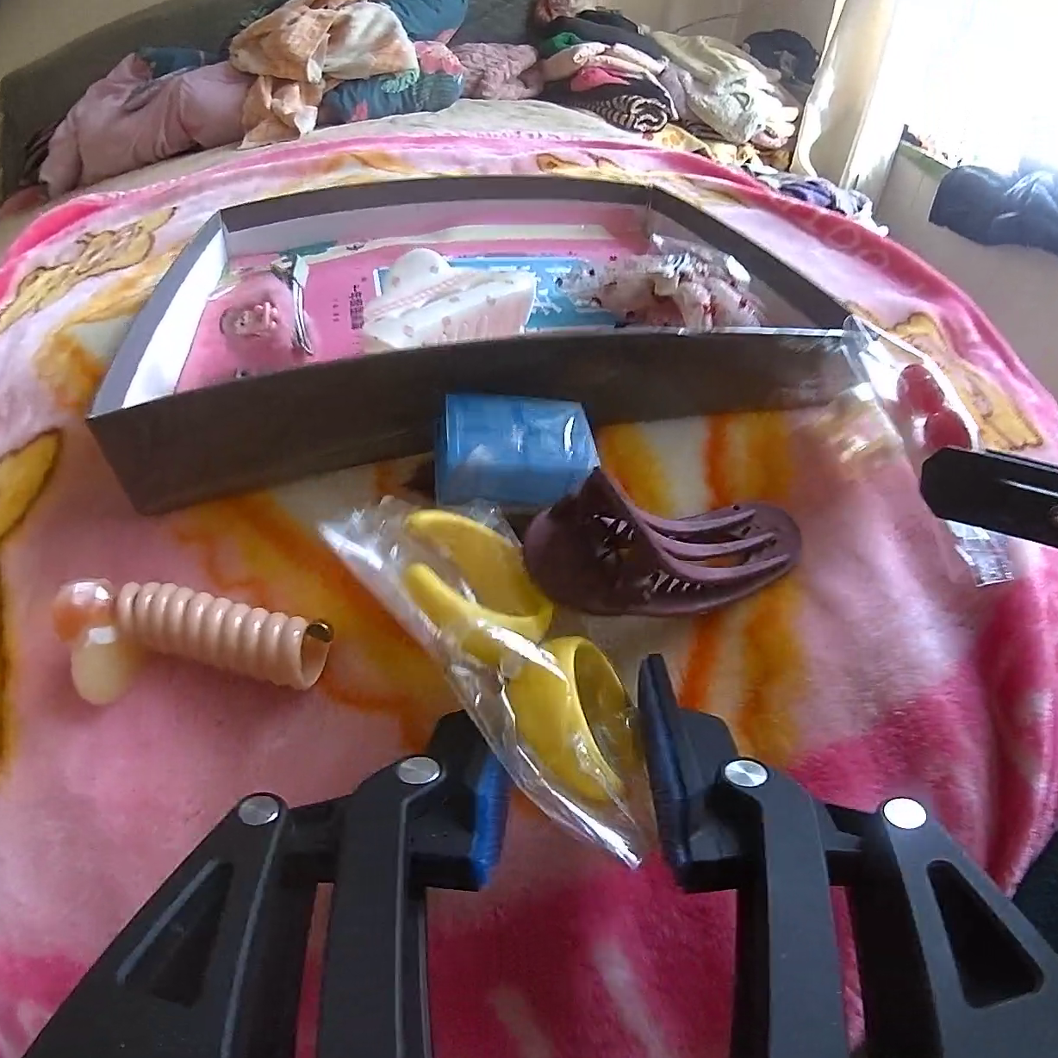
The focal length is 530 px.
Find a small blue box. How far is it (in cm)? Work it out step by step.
Position in the image: (511, 452)
Endpoints: (435, 447), (598, 459)
Apparent size = √((598 - 435)² + (459 - 447)²) = 163 px
True size ≈ 4.4 cm
Depth = focal length · true size / apparent size = 530 · 4.4 / 163 = 14.3 cm
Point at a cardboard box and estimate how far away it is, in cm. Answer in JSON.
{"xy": [321, 444], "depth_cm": 14.0}
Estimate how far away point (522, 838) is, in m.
0.103
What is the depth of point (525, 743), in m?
0.097
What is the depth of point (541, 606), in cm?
11.3
